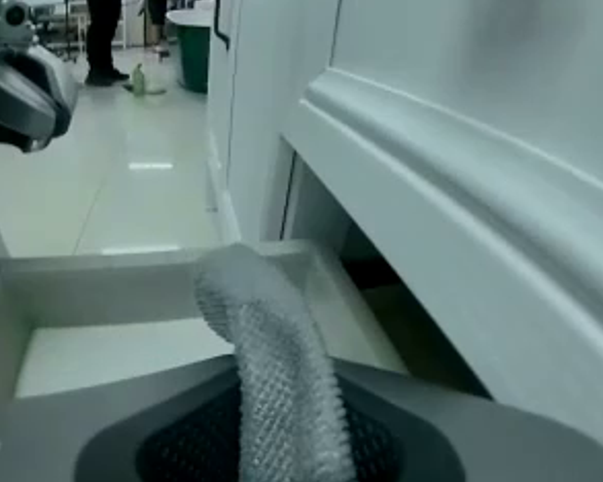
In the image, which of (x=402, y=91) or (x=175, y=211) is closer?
(x=402, y=91)

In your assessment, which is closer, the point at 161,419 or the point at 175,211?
the point at 161,419

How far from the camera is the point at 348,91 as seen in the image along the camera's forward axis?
106mm

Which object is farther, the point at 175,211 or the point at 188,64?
the point at 188,64

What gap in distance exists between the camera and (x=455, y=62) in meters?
0.062

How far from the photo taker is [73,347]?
7.06 inches

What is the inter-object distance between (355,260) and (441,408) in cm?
20.6

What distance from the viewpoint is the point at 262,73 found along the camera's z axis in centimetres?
22.8

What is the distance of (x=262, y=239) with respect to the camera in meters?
0.251

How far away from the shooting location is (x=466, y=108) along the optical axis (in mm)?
62

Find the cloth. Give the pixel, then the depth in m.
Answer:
(270, 402), 0.083 m

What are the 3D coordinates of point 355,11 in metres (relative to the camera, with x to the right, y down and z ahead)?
(0.021, -0.083, 0.095)

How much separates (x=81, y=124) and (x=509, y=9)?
6.429 ft

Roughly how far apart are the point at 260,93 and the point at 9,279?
22.9cm

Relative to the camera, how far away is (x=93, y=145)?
1.254 metres

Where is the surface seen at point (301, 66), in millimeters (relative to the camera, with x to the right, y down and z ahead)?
(1, -90, 146)

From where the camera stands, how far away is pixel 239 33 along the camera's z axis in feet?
1.038

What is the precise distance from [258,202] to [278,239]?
1.61 inches
